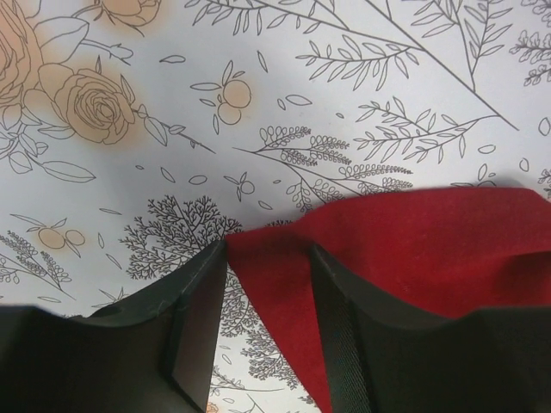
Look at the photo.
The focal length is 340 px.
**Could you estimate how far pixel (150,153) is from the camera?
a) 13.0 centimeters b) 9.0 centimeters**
a

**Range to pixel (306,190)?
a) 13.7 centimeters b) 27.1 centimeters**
a

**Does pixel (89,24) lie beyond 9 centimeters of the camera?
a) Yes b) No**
a

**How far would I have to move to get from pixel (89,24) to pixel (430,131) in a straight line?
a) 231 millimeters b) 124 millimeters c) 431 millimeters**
b

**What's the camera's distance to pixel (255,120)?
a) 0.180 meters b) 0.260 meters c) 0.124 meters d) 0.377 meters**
c

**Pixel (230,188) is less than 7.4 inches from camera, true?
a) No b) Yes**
b

